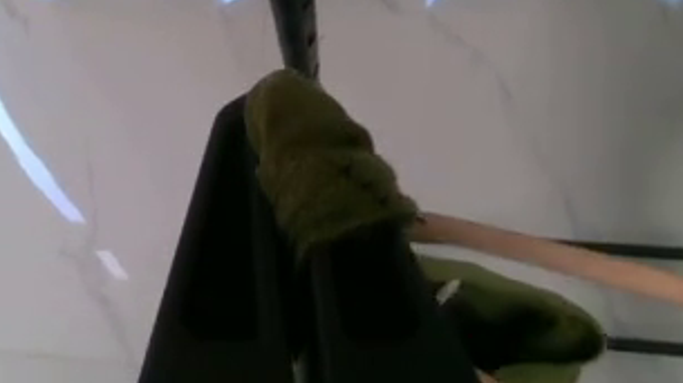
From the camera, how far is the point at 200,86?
4.486ft

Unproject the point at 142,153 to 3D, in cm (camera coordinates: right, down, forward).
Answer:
(-36.9, -7.0, 131.0)

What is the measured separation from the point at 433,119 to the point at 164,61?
0.526m

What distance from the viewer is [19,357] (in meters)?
1.159

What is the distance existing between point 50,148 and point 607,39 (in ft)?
3.420

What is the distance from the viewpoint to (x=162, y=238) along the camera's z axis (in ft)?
4.043

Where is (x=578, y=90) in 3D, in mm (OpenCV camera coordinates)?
(403, -178, 1336)

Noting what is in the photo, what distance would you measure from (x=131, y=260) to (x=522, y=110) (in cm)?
72.7

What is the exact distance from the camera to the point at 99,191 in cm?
127.9

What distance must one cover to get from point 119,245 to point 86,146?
0.717 feet

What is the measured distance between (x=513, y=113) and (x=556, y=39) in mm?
174

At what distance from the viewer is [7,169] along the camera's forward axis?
1300 millimetres

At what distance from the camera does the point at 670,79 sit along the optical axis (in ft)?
4.389

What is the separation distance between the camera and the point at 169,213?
4.125 ft

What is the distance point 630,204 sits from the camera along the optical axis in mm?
1249

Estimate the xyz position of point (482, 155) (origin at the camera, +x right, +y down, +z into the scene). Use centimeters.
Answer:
(23.3, -6.4, 129.4)

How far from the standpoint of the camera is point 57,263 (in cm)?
122.3

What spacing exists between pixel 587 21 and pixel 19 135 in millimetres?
1088
